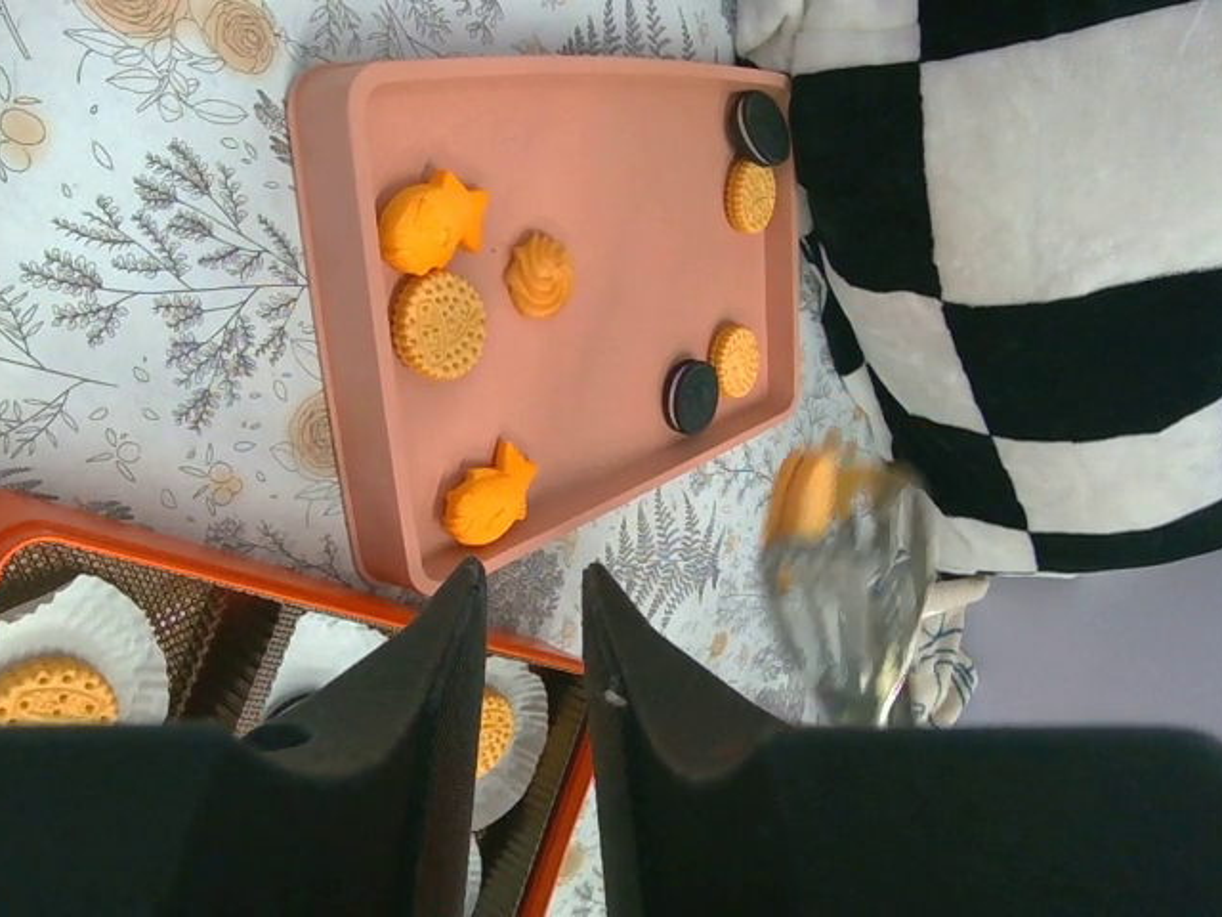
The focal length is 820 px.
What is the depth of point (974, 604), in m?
0.909
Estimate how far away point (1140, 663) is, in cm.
79.7
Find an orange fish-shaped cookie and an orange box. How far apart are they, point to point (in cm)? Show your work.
Orange fish-shaped cookie: at (434, 211), depth: about 34.3 cm
Orange box: at (220, 629), depth: about 32.9 cm
Offset in the image plane: about 19.2 cm
Depth offset = 34.3 - 32.9 = 1.4 cm
Distance = sqrt(offset in the image plane^2 + depth offset^2) = sqrt(19.2^2 + 1.4^2) = 19.3 cm
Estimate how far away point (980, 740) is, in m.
0.034
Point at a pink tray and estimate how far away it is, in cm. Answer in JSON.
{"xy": [587, 134], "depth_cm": 42.2}
